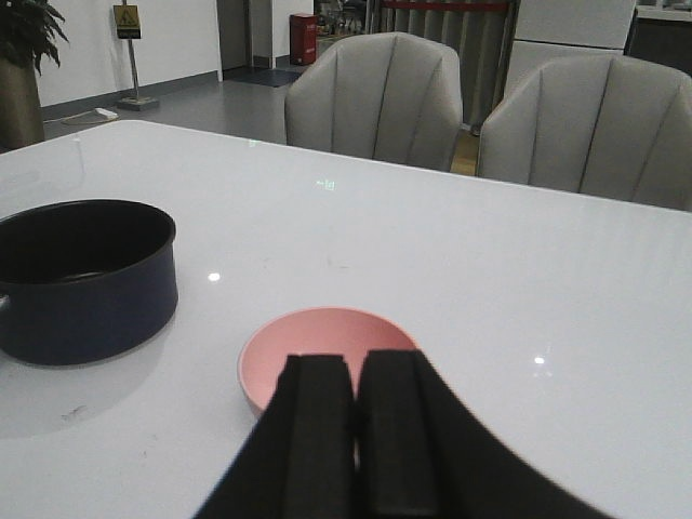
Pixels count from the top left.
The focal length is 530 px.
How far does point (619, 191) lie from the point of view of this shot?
Close to 120.8cm.
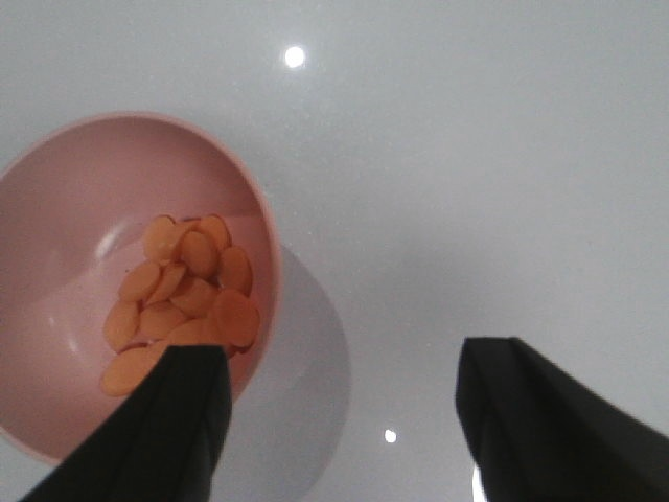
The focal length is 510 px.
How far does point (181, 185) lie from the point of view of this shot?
Close to 24.7cm.
